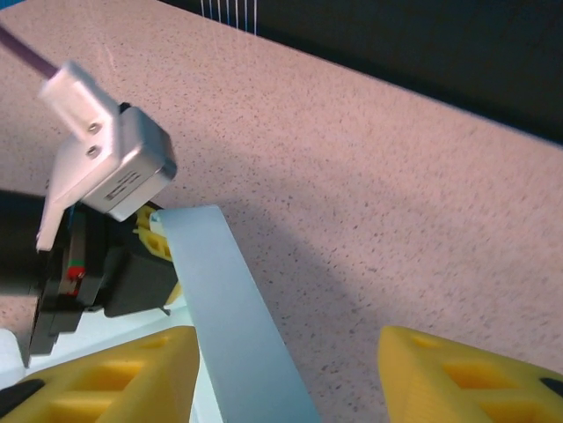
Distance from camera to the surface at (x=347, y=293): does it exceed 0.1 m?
Yes.
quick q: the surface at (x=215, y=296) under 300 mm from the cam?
Yes.
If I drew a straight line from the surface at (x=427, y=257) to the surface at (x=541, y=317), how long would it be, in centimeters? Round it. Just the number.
10
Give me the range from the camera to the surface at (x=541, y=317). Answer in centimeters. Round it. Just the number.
29
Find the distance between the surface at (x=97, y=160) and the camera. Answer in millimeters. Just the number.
148
